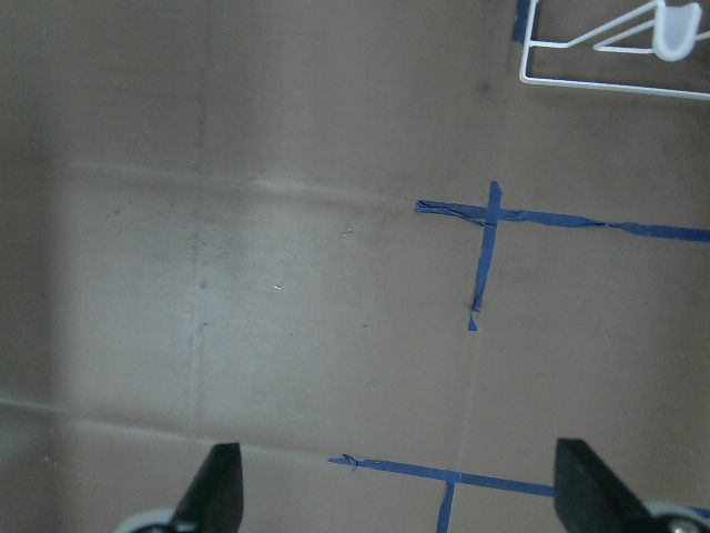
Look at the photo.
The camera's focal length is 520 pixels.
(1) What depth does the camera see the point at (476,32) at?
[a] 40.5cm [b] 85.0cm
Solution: a
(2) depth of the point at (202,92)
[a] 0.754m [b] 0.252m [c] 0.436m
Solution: c
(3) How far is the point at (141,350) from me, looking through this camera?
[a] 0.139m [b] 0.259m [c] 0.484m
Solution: c
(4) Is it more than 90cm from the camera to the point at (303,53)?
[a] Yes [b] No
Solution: b
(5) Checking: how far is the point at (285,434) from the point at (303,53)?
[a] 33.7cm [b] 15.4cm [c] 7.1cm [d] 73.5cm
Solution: a
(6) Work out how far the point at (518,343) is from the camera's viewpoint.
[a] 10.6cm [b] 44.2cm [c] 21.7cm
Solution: b
